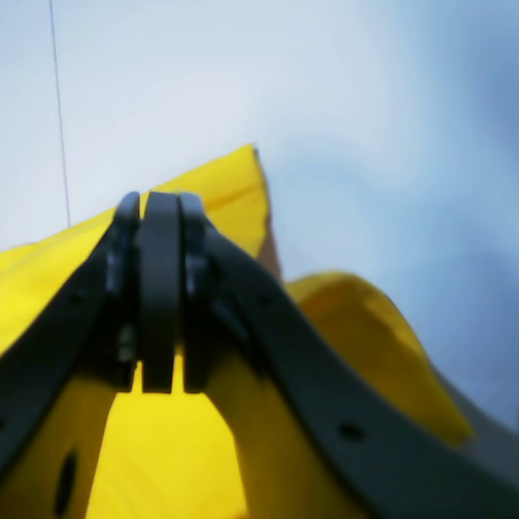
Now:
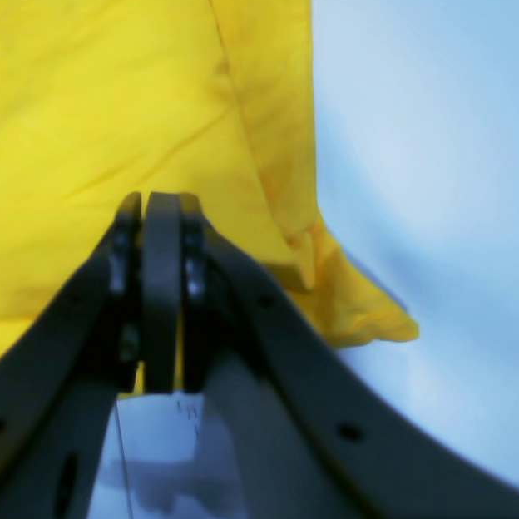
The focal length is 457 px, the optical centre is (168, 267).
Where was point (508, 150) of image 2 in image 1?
hidden
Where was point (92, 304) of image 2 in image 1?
on the gripper
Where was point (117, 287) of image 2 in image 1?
on the gripper
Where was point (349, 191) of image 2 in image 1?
hidden
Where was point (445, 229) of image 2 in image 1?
out of view
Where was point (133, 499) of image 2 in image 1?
out of view
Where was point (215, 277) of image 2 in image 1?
on the gripper
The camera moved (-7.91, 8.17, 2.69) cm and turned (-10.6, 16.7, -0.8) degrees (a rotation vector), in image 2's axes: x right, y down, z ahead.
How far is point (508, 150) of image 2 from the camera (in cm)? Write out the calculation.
Match in image 1: hidden, so can't triangulate
Depth ≈ 16.5 cm
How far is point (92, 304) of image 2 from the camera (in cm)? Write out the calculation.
Match in image 1: it moves with the camera, so can't triangulate
Depth ≈ 8.3 cm
